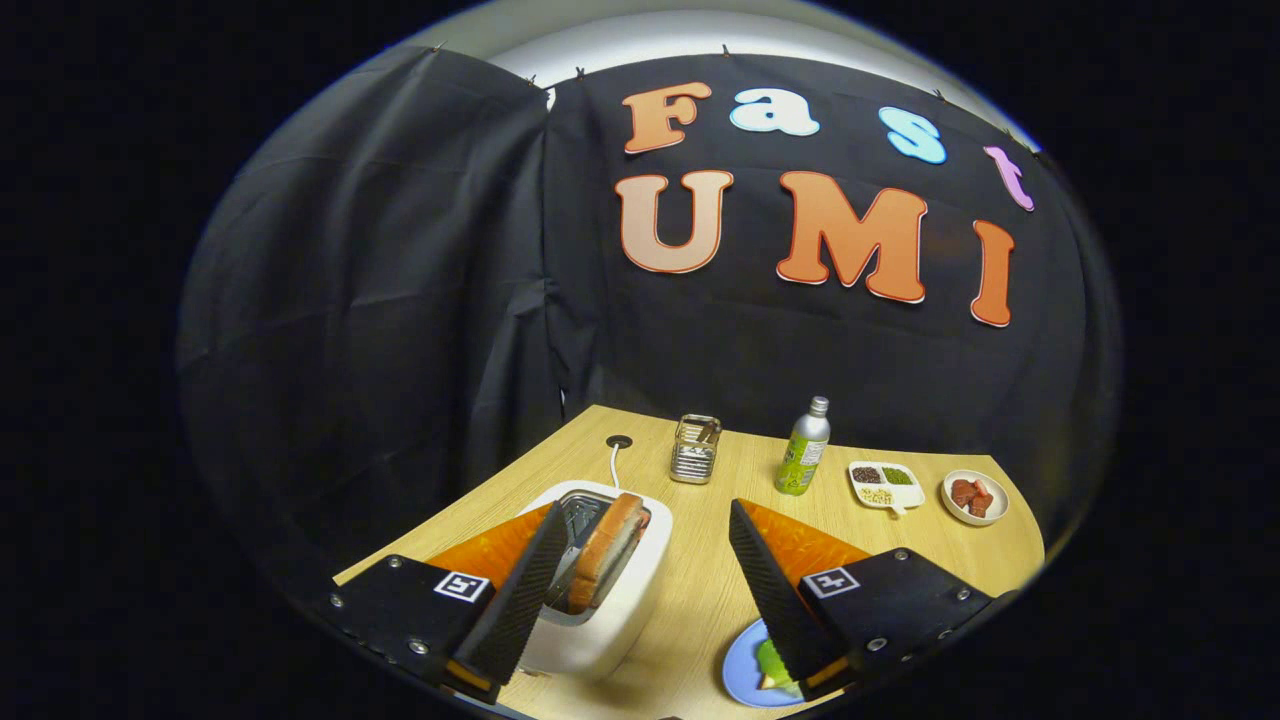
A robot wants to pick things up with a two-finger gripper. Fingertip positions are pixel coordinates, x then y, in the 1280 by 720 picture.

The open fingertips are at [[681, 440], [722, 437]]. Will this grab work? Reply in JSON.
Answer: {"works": true}

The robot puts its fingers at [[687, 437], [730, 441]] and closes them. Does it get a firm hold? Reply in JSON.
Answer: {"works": true}

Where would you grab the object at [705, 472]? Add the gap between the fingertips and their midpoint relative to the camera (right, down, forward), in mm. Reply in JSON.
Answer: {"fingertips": [[674, 428], [722, 433]], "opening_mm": 89, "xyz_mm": [90, 121, 589]}

